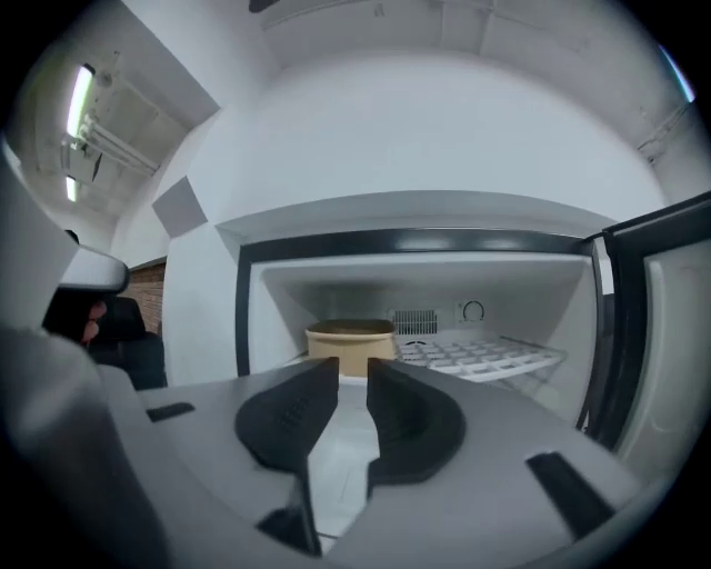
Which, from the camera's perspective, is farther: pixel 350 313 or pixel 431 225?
pixel 431 225

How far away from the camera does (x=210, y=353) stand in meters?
0.495

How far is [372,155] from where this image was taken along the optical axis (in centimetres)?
46.4

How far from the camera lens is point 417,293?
313 mm

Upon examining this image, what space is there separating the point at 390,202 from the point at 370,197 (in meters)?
0.072

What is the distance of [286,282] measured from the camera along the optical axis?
0.182 meters

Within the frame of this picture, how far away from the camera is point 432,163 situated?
16.77 inches

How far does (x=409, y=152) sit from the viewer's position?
1.455 ft

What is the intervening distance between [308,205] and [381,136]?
0.351 m

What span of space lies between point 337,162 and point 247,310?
0.534 m

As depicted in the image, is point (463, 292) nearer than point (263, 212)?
Yes

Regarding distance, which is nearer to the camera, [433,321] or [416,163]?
[433,321]

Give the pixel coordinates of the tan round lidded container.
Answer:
(352,348)

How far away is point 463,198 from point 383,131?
358 mm

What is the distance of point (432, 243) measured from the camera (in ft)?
0.415

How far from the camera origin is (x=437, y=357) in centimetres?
21.8

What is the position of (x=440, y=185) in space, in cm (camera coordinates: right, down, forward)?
(24.1, -27.4, 41.5)

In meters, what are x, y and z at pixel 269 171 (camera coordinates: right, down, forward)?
(-0.333, -0.416, 0.534)
